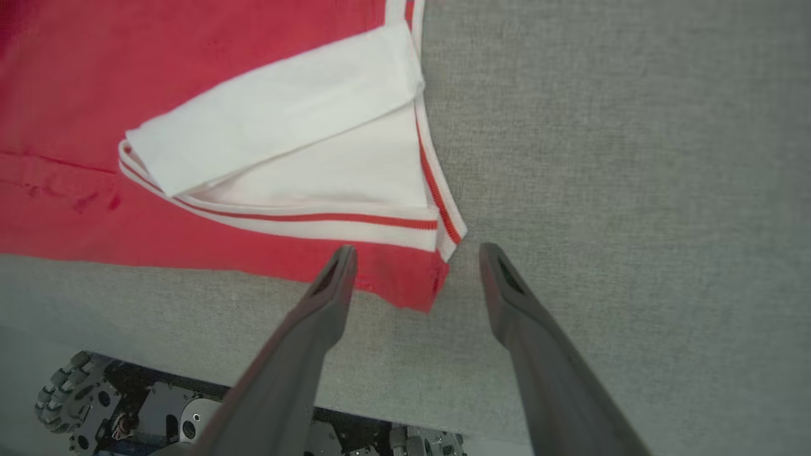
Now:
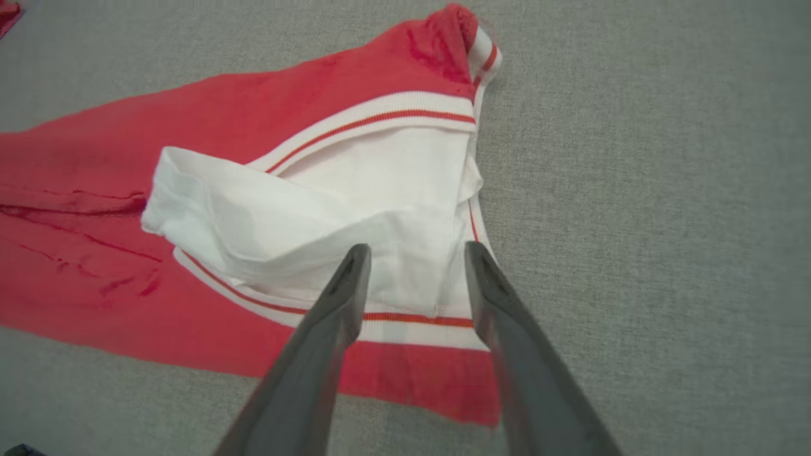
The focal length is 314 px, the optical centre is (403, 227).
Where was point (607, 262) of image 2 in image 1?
[557, 113]
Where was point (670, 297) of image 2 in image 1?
[620, 144]
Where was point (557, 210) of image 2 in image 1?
[507, 60]
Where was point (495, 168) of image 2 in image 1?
[438, 15]
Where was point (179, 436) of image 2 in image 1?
[185, 317]
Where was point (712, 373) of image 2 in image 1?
[654, 216]
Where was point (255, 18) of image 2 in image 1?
out of view
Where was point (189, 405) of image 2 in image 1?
[184, 292]
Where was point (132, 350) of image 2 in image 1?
[120, 254]
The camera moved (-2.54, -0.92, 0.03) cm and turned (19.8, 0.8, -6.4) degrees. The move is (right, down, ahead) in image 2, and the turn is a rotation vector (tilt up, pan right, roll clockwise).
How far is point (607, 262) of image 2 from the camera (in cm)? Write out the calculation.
Match in image 1: (557, 113)
Lens distortion: small
Without the rotation = (557, 113) rotated by (-19.8, -0.8, 6.4) degrees = (549, 243)
Disparity in x = 549 - 607 = -58 px
Pixels from centre = 549 - 403 = 146 px
Depth = (focal length × move right - pixels from centre × move ahead) / disparity = (314 × (-2.54) - 146 × 0.03) / (-58) = (-797.56 - 4.38) / (-58) = -801.94 / (-58) = 13.8 cm
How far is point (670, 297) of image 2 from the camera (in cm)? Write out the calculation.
Match in image 1: (620, 144)
Lens distortion: small
Without the rotation = (620, 144) rotated by (-19.8, -0.8, 6.4) degrees = (612, 278)
Disparity in x = 612 - 670 = -58 px
Pixels from centre = 612 - 403 = 209 px
Depth = (focal length × move right - pixels from centre × move ahead) / disparity = (314 × (-2.54) - 209 × 0.03) / (-58) = (-797.56 - 6.27) / (-58) = -803.83 / (-58) = 13.9 cm
